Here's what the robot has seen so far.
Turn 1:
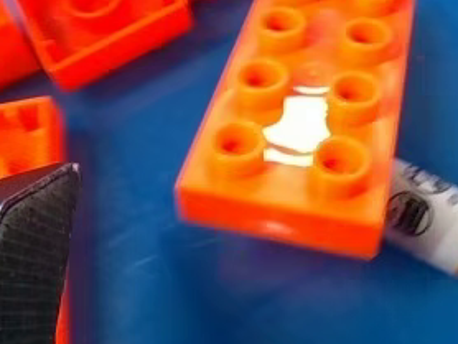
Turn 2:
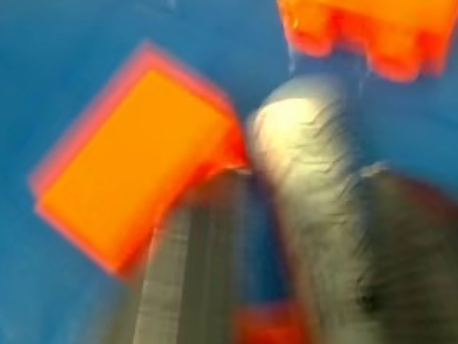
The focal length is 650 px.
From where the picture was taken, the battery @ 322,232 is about 10.2 centimeters away.
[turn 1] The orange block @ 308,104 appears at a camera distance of 11.5 centimeters.
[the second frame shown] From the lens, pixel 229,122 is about 11.4 centimeters away.
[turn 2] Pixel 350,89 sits 12.9 centimeters from the camera.
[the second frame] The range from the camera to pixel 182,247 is 7.9 centimeters.
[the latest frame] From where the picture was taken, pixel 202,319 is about 6.8 centimeters away.
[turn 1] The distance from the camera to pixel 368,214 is 10.2 centimeters.
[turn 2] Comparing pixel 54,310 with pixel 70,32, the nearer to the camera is pixel 54,310.
